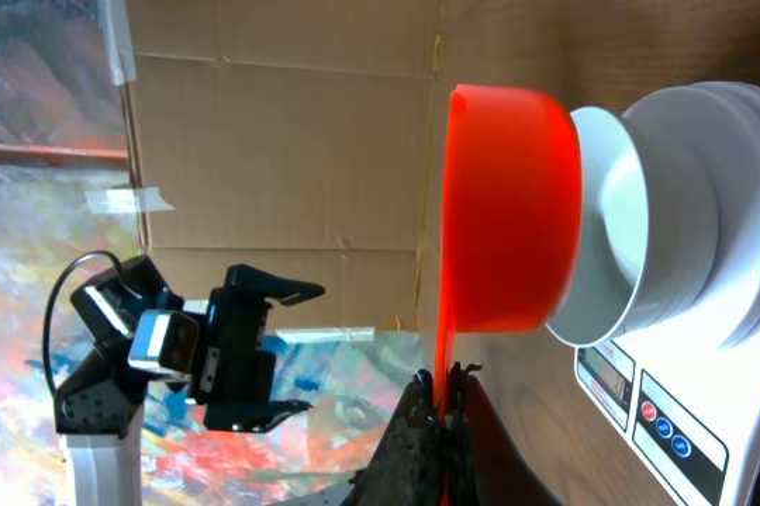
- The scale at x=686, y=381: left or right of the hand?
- Right.
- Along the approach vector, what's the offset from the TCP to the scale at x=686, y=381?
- ~11.8 cm.
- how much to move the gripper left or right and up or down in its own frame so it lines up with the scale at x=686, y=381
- Right by 13.4 cm, down by 9.1 cm.
